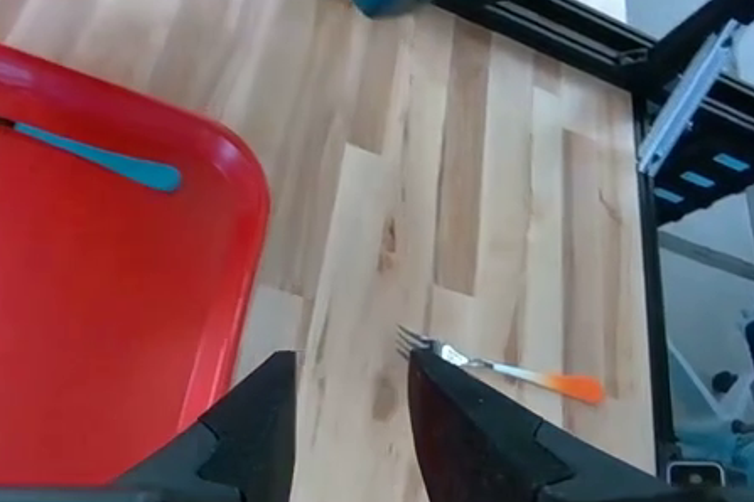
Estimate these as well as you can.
Operator: To center the gripper on the teal-handled spoon located at (x=130, y=167), go left or right?
Robot: left
Operator: From where this photo was taken, how far away is the teal-handled spoon located at (x=130, y=167) in centimetres? A rough figure will do.
Robot: 38 centimetres
